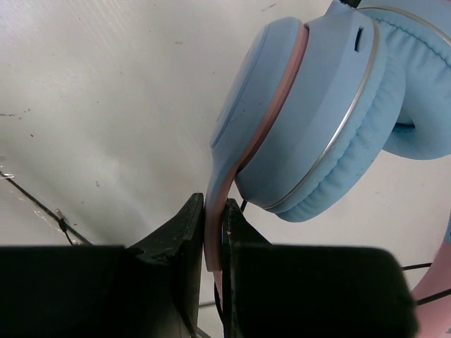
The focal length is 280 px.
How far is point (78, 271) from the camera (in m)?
0.033
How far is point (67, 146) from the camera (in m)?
0.337
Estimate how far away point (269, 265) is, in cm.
3.4
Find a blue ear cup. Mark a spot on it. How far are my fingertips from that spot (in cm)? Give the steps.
Where the fingertips would meet: pixel (214, 202), depth ~ 14.9 cm
Blue ear cup: pixel (299, 172), depth ~ 10.1 cm
Ahead = object depth - fingertip depth = 10.1 - 14.9 = -4.8 cm
Right of the fingertips ~ 3.3 cm
Down from the fingertips ~ -1.6 cm
Distance = sqrt(ahead**2 + right**2 + down**2) = sqrt((-4.8)**2 + 3.3**2 + (-1.6)**2) = 6.0 cm
